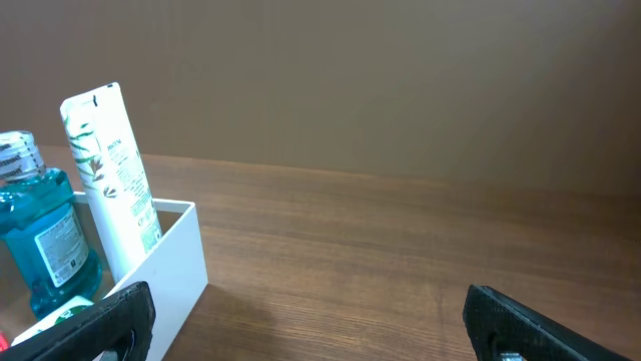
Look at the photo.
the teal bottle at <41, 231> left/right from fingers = 22.9 cm left
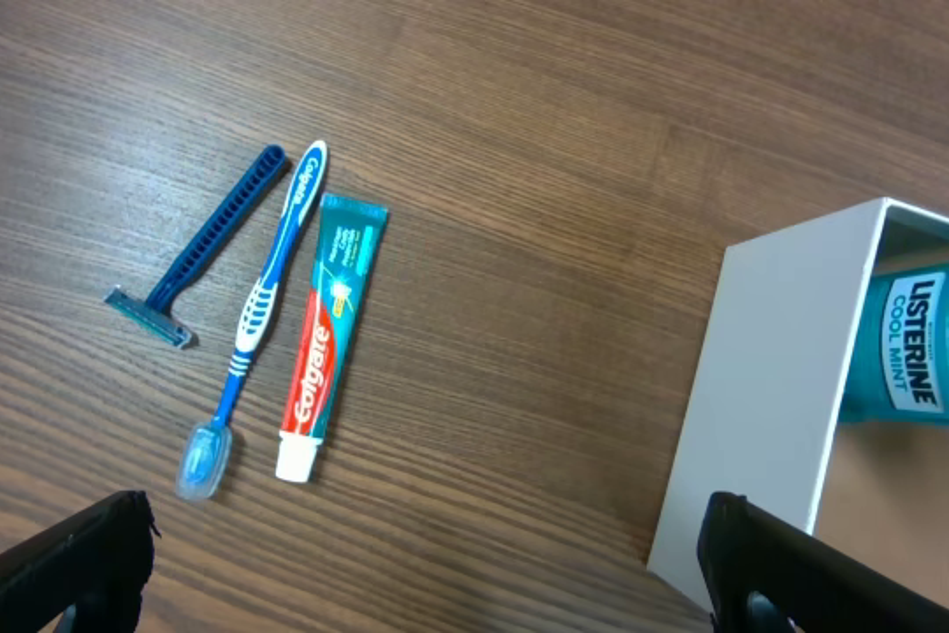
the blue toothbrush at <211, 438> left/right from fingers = 10.2 cm left
